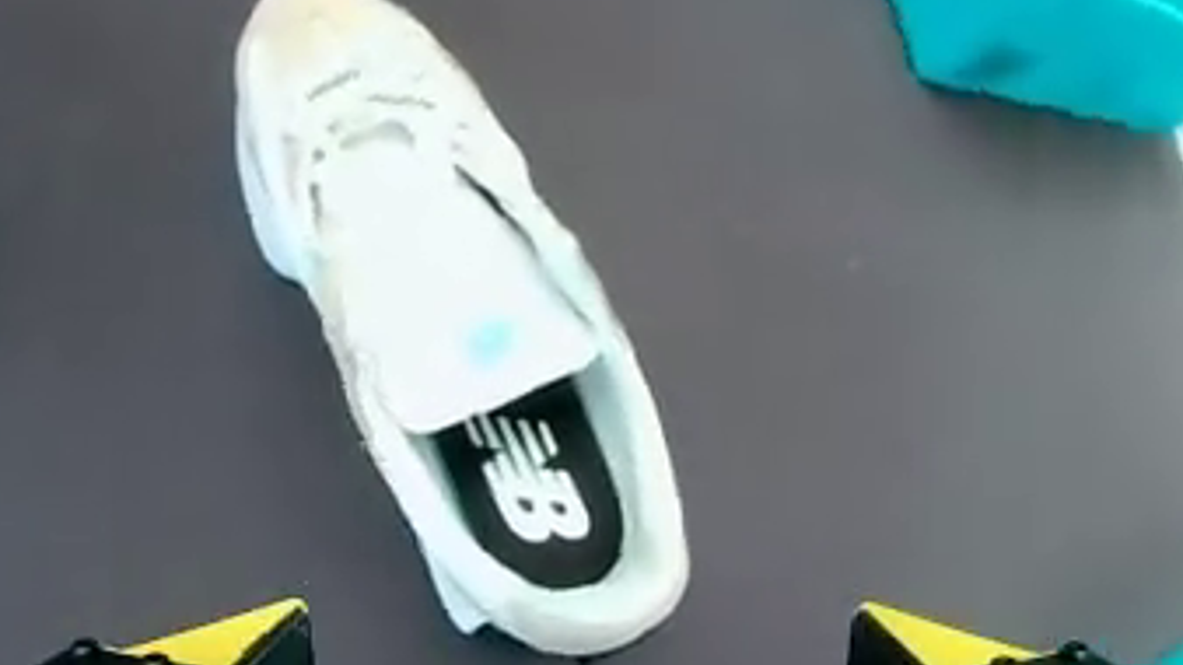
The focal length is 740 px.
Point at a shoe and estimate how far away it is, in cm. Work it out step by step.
Position in the image: (386, 187)
Endpoints: (339, 373), (579, 250)
Apparent size = sqrt((579 - 339)^2 + (373 - 250)^2) = 270 px
Physical size: about 8.5 cm
Distance from the camera = focal length * physical size / apparent size = 740 * 8.5 / 270 = 23.3 cm
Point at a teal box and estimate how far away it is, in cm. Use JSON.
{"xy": [1135, 33], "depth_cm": 31.6}
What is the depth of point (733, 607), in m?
0.318
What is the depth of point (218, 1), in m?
0.311
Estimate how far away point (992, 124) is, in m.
0.411
